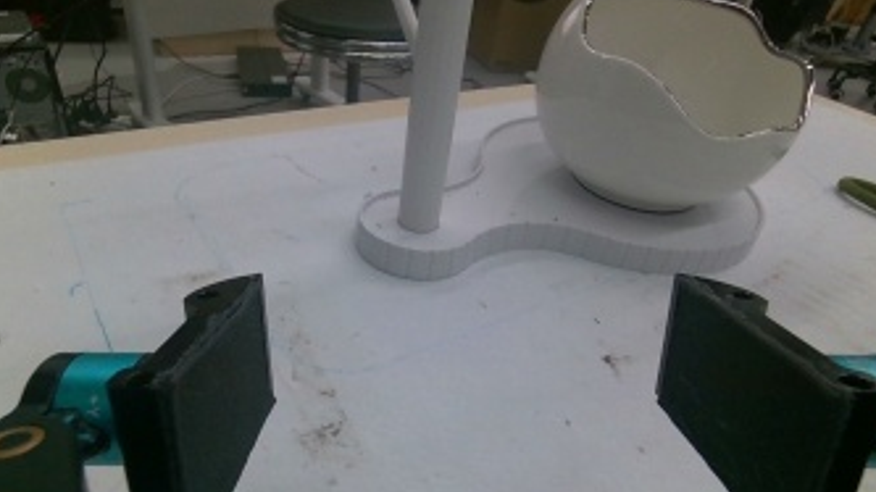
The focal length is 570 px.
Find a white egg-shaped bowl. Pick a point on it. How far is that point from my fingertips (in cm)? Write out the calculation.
Where the fingertips would meet: pixel (464, 343), depth: about 11.4 cm
White egg-shaped bowl: pixel (672, 98), depth: about 25.0 cm
Ahead = object depth - fingertip depth = 25.0 - 11.4 = 13.6 cm
Right of the fingertips: about 10.3 cm
Down from the fingertips: about -9.9 cm
Straight-line distance = sqrt(ahead^2 + right^2 + down^2) = sqrt(13.6^2 + 10.3^2 + (-9.9)^2) = 19.7 cm
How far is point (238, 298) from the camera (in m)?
0.092
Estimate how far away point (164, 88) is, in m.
2.054
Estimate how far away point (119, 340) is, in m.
0.214
